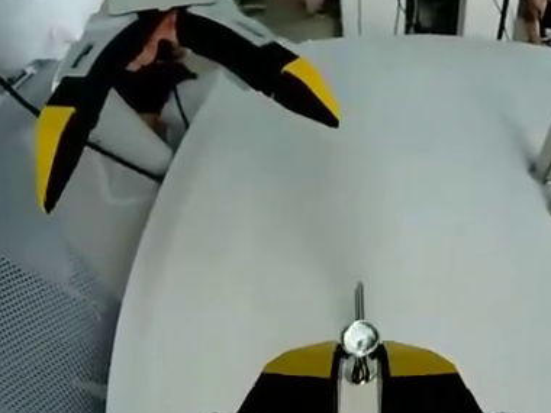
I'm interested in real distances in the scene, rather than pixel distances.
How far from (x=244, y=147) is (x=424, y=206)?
172mm

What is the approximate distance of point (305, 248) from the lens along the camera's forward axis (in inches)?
7.85

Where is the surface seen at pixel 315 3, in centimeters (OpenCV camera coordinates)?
(34.5, -241.5, 307.3)

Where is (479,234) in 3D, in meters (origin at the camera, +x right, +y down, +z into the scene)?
(0.134, 0.019, 0.171)

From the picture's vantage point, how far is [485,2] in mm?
1298

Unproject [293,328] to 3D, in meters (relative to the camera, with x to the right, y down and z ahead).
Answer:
(0.008, 0.069, 0.166)

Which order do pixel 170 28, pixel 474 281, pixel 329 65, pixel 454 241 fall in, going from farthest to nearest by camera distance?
1. pixel 329 65
2. pixel 170 28
3. pixel 454 241
4. pixel 474 281

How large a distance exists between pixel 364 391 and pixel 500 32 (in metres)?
2.015

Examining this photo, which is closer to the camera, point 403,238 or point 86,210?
point 403,238

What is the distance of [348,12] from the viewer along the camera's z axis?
1.783 meters

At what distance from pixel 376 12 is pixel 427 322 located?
2159mm

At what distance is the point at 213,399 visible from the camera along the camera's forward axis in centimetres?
14.8

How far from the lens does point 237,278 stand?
19.7 cm

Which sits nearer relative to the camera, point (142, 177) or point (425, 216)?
point (425, 216)

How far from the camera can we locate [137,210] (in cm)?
27.3

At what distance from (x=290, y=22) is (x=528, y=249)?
3.745 metres

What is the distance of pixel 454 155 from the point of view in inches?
8.75

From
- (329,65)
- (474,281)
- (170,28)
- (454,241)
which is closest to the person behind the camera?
(474,281)

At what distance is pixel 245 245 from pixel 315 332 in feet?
0.261

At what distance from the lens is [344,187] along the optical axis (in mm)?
226

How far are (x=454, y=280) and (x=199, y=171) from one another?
9.05 inches

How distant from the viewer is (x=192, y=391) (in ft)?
0.501

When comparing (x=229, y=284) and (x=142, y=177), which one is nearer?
(x=229, y=284)
